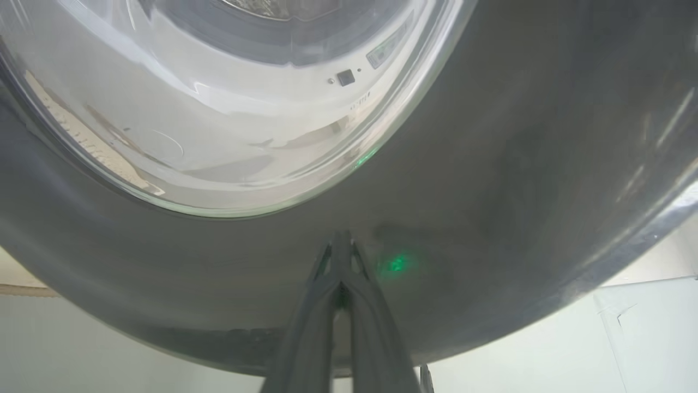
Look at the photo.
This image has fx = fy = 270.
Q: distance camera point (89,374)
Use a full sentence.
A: Point (89,374) is at a depth of 369 mm.
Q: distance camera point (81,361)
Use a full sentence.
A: Point (81,361) is at a depth of 369 mm.
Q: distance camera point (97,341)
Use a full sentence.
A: Point (97,341) is at a depth of 401 mm.
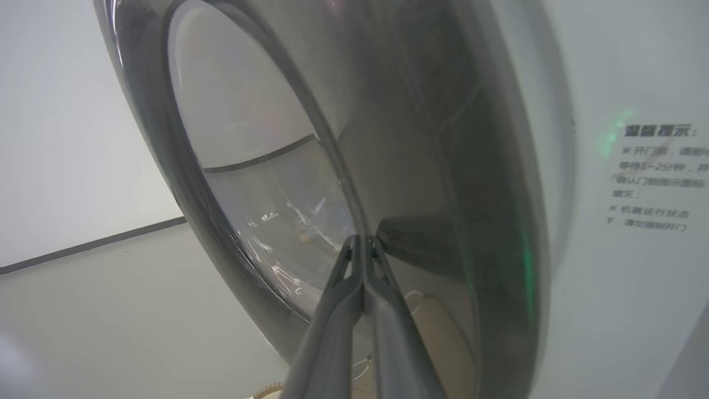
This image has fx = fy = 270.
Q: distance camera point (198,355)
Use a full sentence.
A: Point (198,355) is at a depth of 727 mm.
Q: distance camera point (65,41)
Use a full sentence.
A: Point (65,41) is at a depth of 1156 mm.
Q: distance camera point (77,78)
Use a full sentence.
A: Point (77,78) is at a depth of 1233 mm.
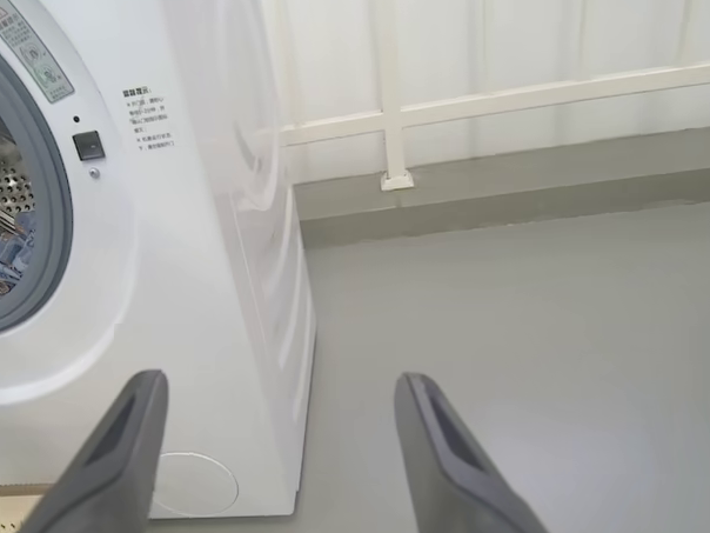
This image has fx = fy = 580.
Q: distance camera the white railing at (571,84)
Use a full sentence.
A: The white railing at (571,84) is at a depth of 1339 mm.
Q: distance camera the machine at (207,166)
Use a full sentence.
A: The machine at (207,166) is at a depth of 455 mm.
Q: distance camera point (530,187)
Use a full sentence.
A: Point (530,187) is at a depth of 1287 mm.
